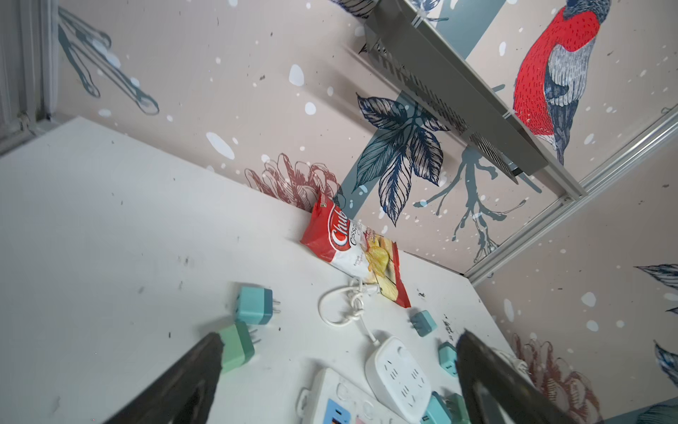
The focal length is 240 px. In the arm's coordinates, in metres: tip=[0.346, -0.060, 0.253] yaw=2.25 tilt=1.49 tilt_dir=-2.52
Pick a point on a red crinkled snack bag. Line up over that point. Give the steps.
Red crinkled snack bag: pixel (330, 235)
Going straight down, the gripper lands: below the picture
Offset right in the picture ≈ 0.107 m
Offset up in the picture ≈ 0.324 m
Picture right, in the arm's axes = (cos(yaw), sin(yaw)) = (cos(2.25), sin(2.25)) = (-0.628, 0.778)
Picture up, in the arm's axes = (-sin(yaw), cos(yaw)) = (-0.778, -0.628)
Move = offset right × picture right + offset up × picture up = 0.107 × (-0.628, 0.778) + 0.324 × (-0.778, -0.628) = (-0.319, -0.120) m
New position = tip + move = (0.346, -0.060) + (-0.319, -0.120) = (0.027, -0.180) m
Distance to move = √((-0.319)² + (-0.120)²) = 0.341 m
Lined up before the move (within 0.02 m)? 0.341 ≥ 0.02, so no
